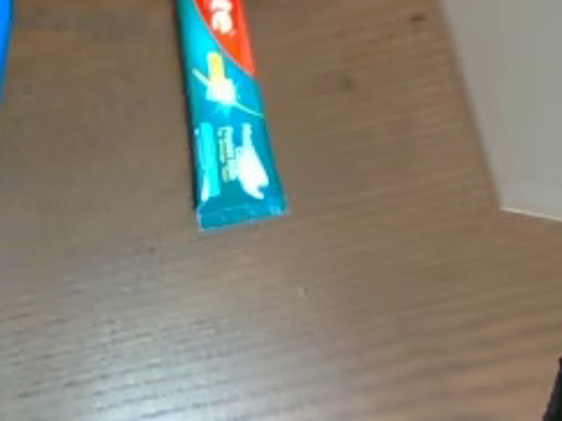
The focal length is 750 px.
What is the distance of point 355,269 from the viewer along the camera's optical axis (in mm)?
302

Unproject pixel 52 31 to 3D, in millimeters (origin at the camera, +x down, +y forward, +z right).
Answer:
(-64, 257, -82)

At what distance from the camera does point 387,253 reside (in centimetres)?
30.5

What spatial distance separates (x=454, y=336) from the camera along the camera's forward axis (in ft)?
1.043

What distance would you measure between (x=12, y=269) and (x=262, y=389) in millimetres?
105

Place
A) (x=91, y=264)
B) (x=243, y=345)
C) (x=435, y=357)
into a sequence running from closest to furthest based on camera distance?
(x=91, y=264) < (x=243, y=345) < (x=435, y=357)

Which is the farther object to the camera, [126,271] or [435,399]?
[435,399]

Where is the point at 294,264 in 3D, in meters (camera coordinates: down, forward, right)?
(0.020, 0.294, 0.004)

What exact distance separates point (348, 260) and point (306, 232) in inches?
0.80

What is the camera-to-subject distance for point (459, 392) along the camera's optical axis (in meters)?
0.321

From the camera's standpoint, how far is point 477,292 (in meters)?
0.319

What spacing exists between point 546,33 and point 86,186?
0.533 feet

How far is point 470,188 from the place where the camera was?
0.313 metres

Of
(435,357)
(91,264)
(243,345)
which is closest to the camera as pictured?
(91,264)

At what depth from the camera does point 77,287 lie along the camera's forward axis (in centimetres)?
27.0

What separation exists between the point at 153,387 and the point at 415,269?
0.112 m

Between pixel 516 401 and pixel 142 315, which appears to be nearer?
pixel 142 315

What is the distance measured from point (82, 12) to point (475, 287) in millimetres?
188

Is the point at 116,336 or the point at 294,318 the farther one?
the point at 294,318

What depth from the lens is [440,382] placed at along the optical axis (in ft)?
1.044

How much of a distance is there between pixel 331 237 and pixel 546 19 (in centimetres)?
10.9

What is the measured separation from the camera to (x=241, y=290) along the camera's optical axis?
0.948 feet

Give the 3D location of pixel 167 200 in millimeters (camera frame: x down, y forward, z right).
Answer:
(-4, 276, -43)
